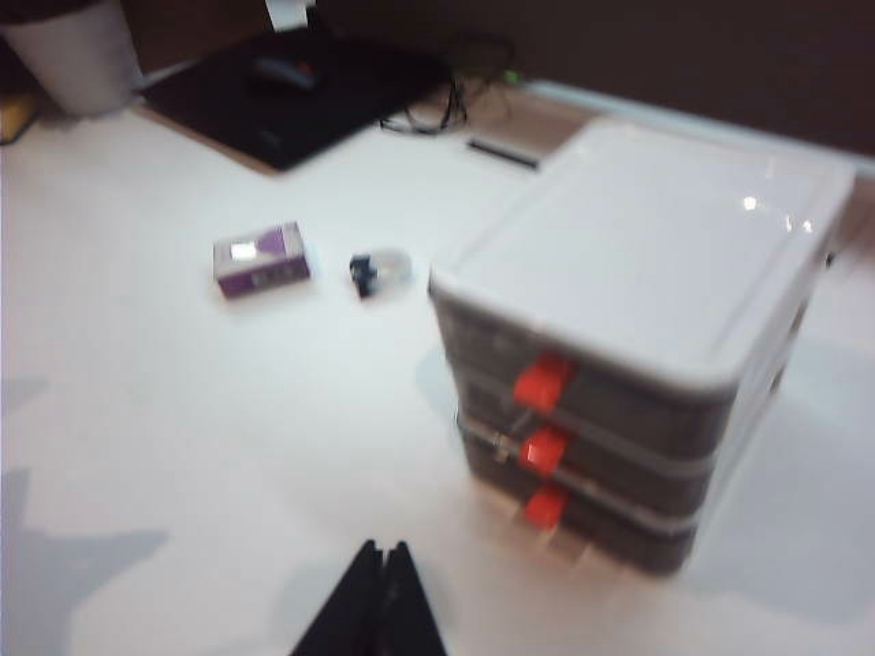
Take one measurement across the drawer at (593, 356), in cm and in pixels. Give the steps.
Physical span ≈ 20.7 cm
Edges: (532, 521), (676, 138)
Span in the image = √((676 − 532)² + (521 − 138)²) = 409 px
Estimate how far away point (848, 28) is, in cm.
46.6
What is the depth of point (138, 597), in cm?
34.1
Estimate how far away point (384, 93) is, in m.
0.762
